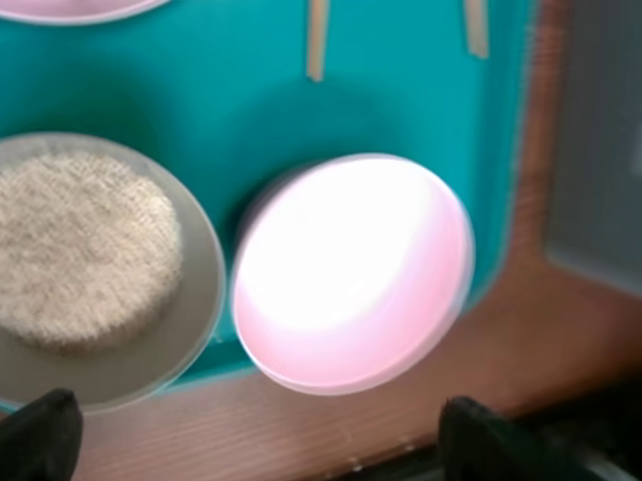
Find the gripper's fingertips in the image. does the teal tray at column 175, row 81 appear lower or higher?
higher
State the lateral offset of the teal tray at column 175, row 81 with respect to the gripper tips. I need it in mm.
left 38 mm
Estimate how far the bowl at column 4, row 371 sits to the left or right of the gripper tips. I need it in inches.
left 4.5 in
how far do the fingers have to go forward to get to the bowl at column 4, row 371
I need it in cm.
8.7 cm
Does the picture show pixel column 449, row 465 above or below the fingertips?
below
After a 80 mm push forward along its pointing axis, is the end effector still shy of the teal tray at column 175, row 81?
yes
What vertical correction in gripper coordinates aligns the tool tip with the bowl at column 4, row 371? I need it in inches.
down 2.5 in
